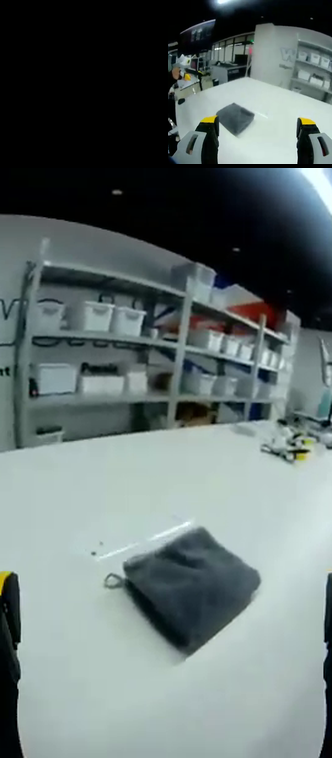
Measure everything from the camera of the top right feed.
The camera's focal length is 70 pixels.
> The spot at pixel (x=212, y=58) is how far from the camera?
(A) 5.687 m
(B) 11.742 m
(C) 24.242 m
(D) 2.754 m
(A) 5.687 m
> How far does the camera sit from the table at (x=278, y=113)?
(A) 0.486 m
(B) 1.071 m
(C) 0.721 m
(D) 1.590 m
(A) 0.486 m
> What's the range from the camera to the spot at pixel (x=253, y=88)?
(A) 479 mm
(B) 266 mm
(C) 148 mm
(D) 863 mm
(D) 863 mm
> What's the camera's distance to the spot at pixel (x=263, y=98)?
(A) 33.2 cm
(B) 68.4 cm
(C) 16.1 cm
(B) 68.4 cm
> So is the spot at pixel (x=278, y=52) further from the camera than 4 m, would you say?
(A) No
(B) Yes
(A) No
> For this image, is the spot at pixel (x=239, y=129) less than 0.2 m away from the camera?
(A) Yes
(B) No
(B) No
